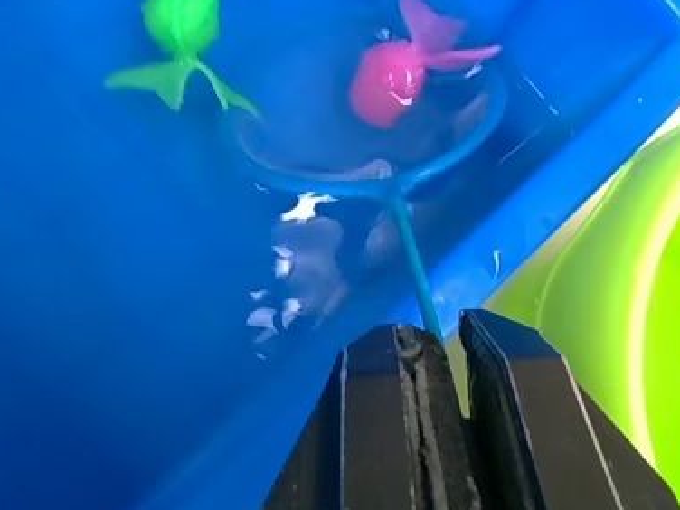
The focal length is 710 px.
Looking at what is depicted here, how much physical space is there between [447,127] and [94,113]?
0.291 ft

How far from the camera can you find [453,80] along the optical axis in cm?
18.8

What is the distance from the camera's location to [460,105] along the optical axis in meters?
0.187

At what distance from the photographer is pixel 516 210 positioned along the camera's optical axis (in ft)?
0.435

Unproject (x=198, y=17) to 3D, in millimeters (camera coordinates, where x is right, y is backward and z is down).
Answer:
(-34, -178, -58)

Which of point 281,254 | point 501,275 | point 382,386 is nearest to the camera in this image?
point 382,386

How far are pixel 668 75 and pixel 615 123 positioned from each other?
1.7 centimetres

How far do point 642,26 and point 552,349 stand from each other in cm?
10.4

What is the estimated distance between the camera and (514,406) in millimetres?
67

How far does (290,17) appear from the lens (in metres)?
0.192

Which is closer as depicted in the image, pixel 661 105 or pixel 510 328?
pixel 510 328

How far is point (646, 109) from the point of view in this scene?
14.5 cm

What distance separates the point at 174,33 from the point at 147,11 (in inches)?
0.40

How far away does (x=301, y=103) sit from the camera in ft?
0.613

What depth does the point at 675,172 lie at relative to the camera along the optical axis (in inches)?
4.75

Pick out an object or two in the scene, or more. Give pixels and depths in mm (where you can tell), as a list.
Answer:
- green fish [179,15]: 177 mm
- pink fish [398,71]: 183 mm
- net [368,152]

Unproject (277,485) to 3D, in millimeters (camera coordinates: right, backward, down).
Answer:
(-6, -65, 21)
